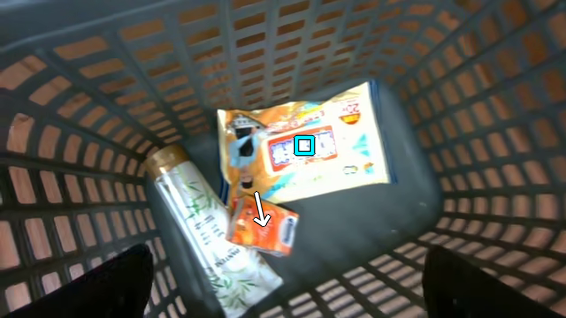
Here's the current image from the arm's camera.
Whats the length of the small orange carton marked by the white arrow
It's 7.7 centimeters long.
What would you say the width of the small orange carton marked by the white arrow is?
Close to 5.3 centimeters.
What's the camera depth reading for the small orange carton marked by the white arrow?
Estimated at 32.7 centimeters.
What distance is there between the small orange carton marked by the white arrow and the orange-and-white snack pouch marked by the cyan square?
Looks like 10.7 centimeters.
